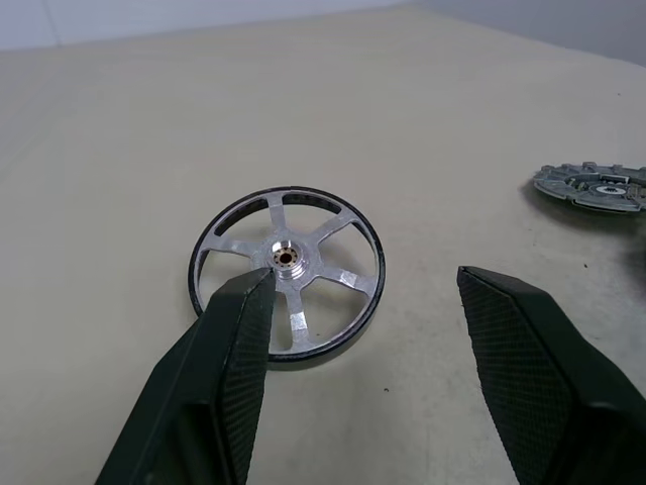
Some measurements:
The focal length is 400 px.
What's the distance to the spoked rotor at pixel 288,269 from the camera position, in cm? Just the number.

15.3

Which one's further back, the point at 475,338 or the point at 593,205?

point at 593,205

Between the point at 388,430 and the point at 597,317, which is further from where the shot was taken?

point at 597,317

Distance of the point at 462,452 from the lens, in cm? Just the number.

12.9

